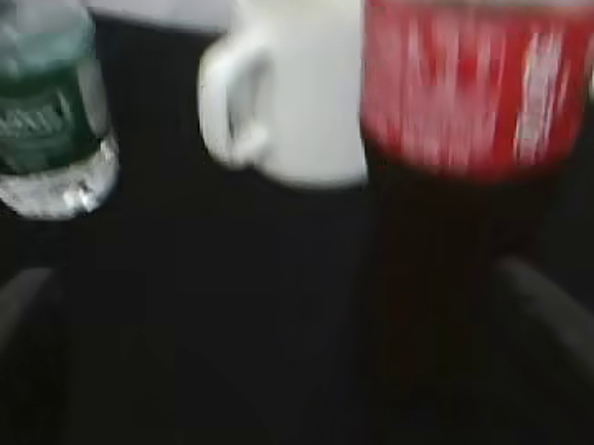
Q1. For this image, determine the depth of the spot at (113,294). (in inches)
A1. 12.5 inches

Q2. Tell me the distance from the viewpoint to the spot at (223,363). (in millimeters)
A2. 288 millimeters

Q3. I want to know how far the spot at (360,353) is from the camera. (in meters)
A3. 0.288 meters

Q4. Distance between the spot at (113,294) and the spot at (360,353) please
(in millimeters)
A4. 100 millimeters

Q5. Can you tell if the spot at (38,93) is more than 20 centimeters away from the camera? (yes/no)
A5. yes

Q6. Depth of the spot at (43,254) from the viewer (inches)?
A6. 13.2 inches

